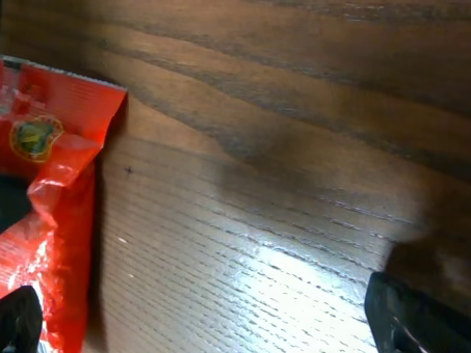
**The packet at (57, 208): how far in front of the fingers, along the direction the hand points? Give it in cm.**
6.5 centimeters

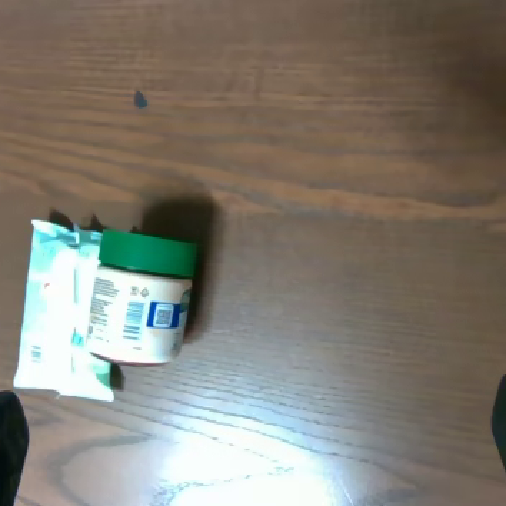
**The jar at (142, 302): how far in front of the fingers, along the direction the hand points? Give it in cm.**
18.2 centimeters

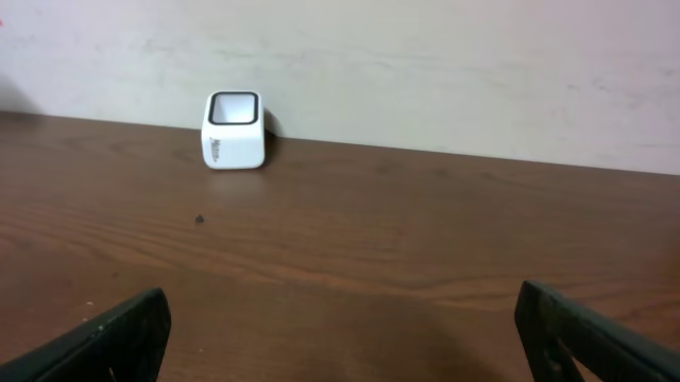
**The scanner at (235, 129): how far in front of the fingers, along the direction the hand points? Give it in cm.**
39.1 centimeters

